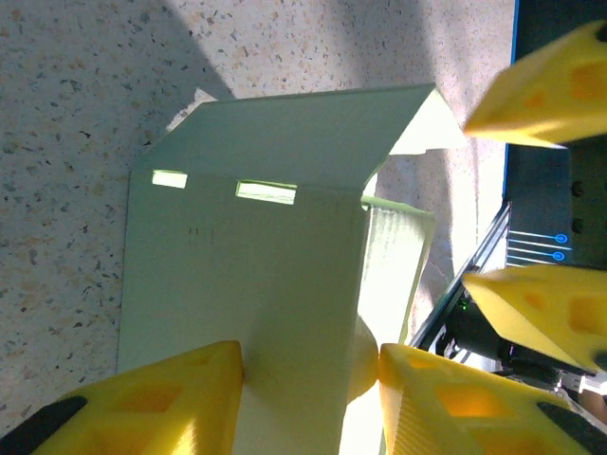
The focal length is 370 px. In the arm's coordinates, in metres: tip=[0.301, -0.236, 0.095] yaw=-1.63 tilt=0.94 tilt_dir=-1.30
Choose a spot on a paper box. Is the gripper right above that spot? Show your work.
Paper box: pixel (258, 246)
Spot straight below the gripper: (308, 362)
Error right in the picture ≈ -0.005 m
Error up in the picture ≈ 0.029 m
Picture right, in the arm's axes = (cos(yaw), sin(yaw)) = (cos(-1.63), sin(-1.63)) = (-0.059, -0.998)
Picture up, in the arm's axes = (-sin(yaw), cos(yaw)) = (0.998, -0.059)
Move = error right · picture right + error up · picture up = -0.005 · (-0.059, -0.998) + 0.029 · (0.998, -0.059) = (0.029, 0.003) m
New position = tip + move = (0.301, -0.236) + (0.029, 0.003) = (0.330, -0.233) m
Length of the move = √(0.029² + 0.003²) = 0.029 m
Lined up (within 0.02 m)? 0.029 ≥ 0.02, so no
